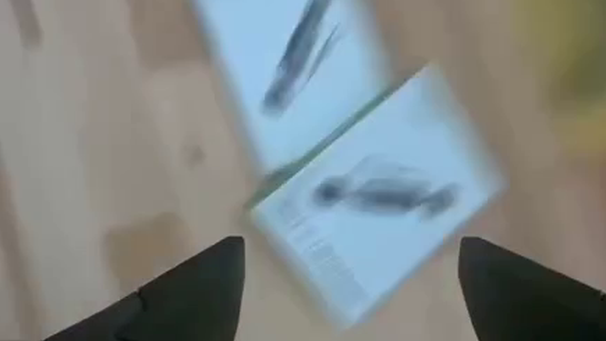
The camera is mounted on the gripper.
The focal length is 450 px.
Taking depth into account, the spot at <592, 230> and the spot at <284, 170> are 8.3 inches apart.
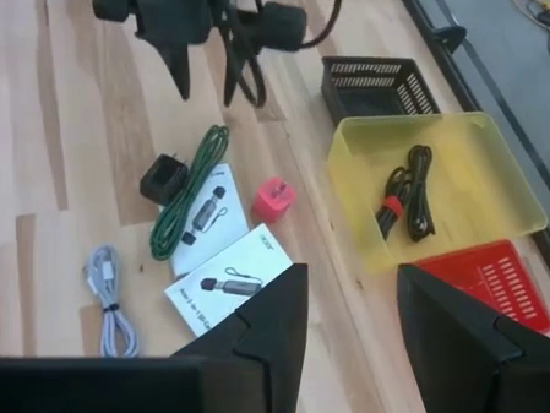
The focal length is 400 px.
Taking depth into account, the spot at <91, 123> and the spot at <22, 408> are 18.7 inches apart.
